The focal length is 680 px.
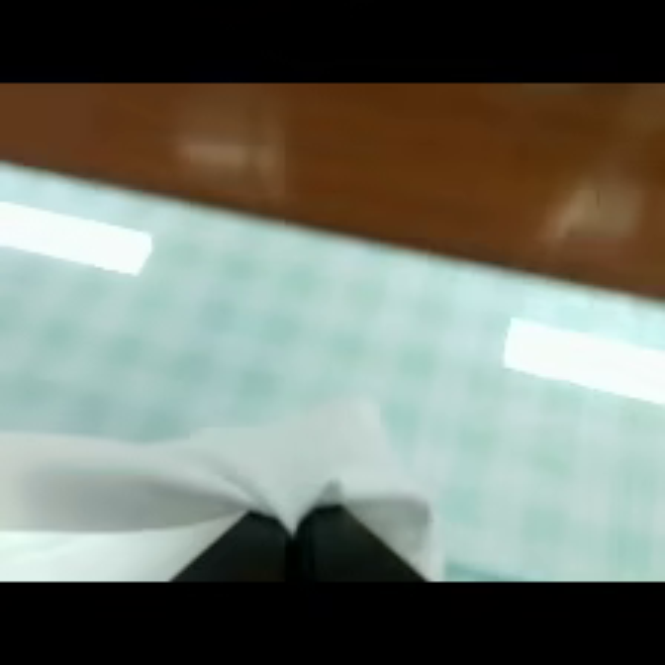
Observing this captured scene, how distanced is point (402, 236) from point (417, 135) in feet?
0.577

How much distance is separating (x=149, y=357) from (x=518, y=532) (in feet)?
1.392

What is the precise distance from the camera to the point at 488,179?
2.870 ft

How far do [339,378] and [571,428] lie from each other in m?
0.245

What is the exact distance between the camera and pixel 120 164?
0.908m

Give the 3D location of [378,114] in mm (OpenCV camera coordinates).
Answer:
(123, -351, 935)

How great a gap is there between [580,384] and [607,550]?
17.8cm

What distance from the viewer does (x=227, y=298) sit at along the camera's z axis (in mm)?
797

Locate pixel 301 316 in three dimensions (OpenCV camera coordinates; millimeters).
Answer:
(14, -61, 783)

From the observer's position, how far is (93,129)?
2.971 ft

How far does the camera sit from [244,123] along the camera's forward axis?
2.992 ft

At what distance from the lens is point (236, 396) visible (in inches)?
28.76

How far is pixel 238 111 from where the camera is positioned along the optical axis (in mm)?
911

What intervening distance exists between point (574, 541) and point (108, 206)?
66.3 centimetres

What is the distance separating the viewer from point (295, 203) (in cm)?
86.2

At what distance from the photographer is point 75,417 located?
2.361ft

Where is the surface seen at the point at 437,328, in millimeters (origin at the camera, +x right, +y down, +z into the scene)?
(169, -47, 770)

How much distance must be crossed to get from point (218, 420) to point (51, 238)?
1.093ft
